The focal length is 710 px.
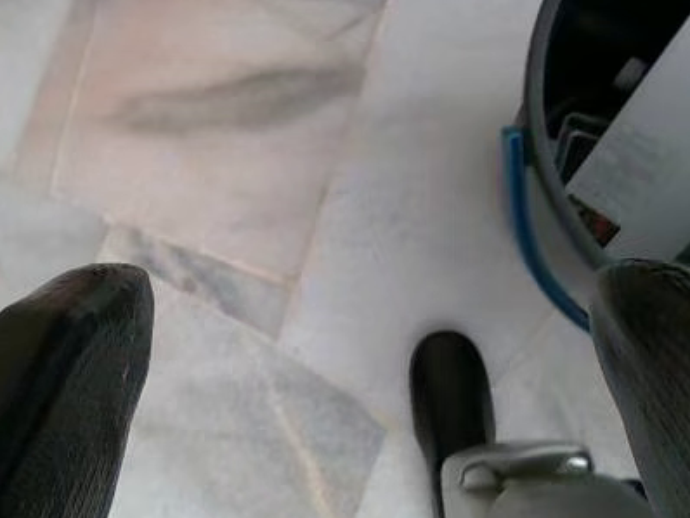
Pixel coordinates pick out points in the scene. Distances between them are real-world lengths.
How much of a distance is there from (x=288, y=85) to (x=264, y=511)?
1.314 ft

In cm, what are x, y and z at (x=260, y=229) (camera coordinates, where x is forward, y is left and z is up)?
(66.8, 8.1, 2.9)

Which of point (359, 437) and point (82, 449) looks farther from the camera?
point (359, 437)

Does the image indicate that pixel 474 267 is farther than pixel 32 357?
Yes

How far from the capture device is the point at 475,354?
2.095 ft

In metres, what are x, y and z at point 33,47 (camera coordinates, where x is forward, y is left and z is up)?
(0.702, 0.320, 0.218)

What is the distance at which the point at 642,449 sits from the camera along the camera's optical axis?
0.093 metres

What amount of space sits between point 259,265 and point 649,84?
1.194 ft

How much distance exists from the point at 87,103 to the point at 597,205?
1.609 feet

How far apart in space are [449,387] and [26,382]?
1.889ft

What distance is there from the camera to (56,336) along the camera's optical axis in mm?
71

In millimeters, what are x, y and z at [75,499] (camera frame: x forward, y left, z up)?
(73, 28, -25)

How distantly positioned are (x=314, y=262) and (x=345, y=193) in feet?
0.236

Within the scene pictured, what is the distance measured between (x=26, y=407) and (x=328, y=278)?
1.962 ft

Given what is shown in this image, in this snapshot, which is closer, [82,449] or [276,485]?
[82,449]

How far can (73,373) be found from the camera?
6.9cm

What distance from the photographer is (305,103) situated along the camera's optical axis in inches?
26.63

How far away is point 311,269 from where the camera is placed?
0.662 metres

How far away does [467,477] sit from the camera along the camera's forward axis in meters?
0.406

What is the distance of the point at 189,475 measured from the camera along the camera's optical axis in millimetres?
651

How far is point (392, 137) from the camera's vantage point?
0.669 meters
